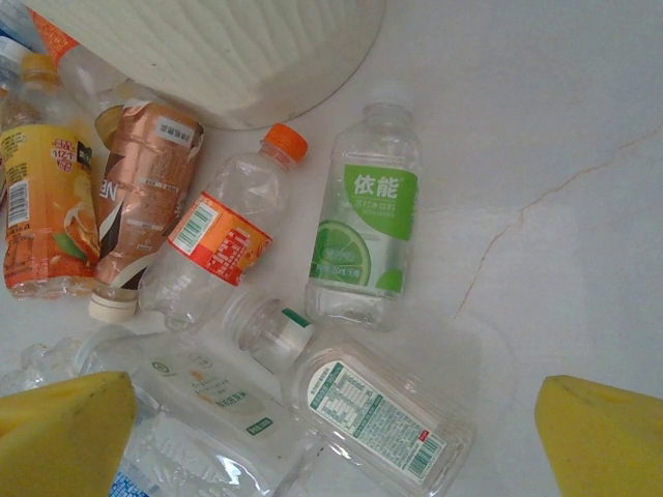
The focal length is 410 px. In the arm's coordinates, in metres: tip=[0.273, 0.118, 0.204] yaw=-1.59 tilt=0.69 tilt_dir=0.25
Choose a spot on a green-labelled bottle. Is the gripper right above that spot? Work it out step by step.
Green-labelled bottle: pixel (368, 208)
Going straight down, the gripper lands at: (393, 350)
Error right in the image ~ -0.009 m
Error up in the image ~ 0.083 m
Image right, in the arm's axes = (cos(yaw), sin(yaw)) = (cos(-1.59), sin(-1.59)) = (-0.019, -1.000)
Image up, in the arm's axes = (-sin(yaw), cos(yaw)) = (1.000, -0.019)
Move = error right * image right + error up * image up = -0.009 * (-0.019, -1.000) + 0.083 * (1.000, -0.019) = (0.083, 0.007) m
New position = tip + move = (0.273, 0.118) + (0.083, 0.007) = (0.356, 0.125) m
Length of the move = sqrt(0.083**2 + 0.007**2) = 0.083 m
Lined up (within 0.02 m)? 0.083 >= 0.02, so no
